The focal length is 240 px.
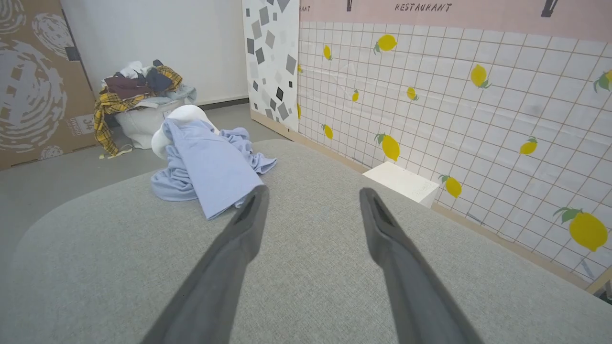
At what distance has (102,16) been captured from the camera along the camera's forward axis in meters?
1.32

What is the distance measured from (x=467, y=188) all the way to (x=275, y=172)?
683 millimetres

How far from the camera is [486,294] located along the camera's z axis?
24.1 centimetres

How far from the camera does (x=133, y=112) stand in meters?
1.20

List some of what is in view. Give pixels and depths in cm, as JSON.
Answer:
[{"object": "garment", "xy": [206, 162], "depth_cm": 35.2}, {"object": "lemon-patterned tiled wall", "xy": [454, 95], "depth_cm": 71.2}]

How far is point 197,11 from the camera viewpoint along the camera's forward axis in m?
1.62

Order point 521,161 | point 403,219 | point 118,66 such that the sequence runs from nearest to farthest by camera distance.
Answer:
point 403,219
point 521,161
point 118,66

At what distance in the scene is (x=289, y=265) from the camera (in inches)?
10.22

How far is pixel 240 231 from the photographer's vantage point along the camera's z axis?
0.276 feet

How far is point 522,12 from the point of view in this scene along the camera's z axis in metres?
0.54

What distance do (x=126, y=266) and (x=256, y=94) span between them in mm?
1475

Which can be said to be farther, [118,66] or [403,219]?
[118,66]

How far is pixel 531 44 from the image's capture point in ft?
1.79

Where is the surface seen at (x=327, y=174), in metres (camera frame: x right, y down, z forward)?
(0.040, 0.006, 0.446)

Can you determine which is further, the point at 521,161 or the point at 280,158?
the point at 521,161

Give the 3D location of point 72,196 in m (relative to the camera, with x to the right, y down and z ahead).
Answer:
(-1.004, 0.106, 0.969)

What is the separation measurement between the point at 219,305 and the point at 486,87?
2.736 feet

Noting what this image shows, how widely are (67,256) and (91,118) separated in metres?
1.43
